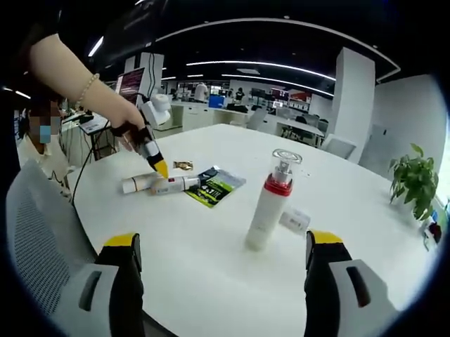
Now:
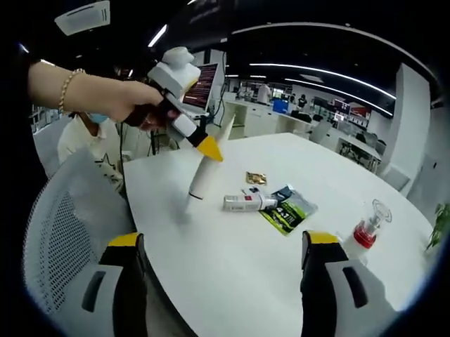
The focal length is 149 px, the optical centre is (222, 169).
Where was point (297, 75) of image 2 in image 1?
[234, 70]
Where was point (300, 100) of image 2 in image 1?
[237, 94]
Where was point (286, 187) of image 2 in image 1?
[212, 168]
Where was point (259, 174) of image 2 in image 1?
[186, 162]
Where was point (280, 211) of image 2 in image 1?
[205, 188]
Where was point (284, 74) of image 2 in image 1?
[221, 70]
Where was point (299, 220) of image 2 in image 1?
[225, 193]
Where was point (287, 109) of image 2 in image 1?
[223, 103]
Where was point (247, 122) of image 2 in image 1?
[184, 122]
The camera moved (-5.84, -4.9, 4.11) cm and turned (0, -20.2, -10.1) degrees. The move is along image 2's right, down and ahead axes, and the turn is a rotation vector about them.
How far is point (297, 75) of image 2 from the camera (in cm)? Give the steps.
Match in image 1: (234, 70)
Lens distortion: too large to triangulate
Depth: about 452.1 cm
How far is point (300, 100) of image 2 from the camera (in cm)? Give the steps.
Match in image 1: (237, 94)
Lens distortion: too large to triangulate
Depth: about 485.7 cm
